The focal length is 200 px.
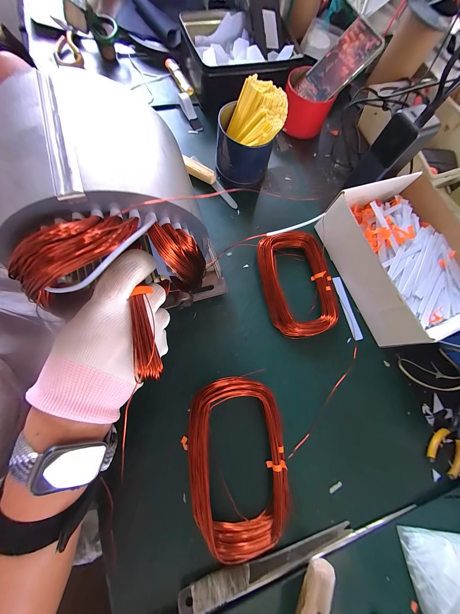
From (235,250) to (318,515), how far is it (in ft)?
1.27

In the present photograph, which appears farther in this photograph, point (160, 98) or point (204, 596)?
point (160, 98)

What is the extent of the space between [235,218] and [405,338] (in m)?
0.33

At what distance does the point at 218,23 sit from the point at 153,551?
0.89m

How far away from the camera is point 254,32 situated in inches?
15.48

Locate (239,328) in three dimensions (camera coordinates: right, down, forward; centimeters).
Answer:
(1.4, 3.2, 29.9)

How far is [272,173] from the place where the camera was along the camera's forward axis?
40.7cm

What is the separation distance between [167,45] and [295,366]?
0.67 metres

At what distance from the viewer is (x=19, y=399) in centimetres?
19.8

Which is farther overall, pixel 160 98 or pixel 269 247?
pixel 160 98

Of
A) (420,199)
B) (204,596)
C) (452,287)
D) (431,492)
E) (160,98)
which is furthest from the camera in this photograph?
(160,98)

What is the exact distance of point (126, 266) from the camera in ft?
0.49

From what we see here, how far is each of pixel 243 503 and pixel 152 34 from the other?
2.758 ft

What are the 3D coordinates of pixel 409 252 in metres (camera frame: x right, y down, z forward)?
(0.288, -0.087, 0.320)

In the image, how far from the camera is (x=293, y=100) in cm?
38.5

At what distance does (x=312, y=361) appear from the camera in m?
0.30

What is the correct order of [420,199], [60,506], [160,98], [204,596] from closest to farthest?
[60,506] < [204,596] < [420,199] < [160,98]

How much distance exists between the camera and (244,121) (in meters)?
0.32

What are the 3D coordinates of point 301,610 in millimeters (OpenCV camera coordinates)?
(75, 320, 211)

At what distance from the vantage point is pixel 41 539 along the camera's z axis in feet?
0.48

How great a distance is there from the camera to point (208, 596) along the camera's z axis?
0.700 feet

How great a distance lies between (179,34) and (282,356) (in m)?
0.68

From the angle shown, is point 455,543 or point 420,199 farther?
point 420,199
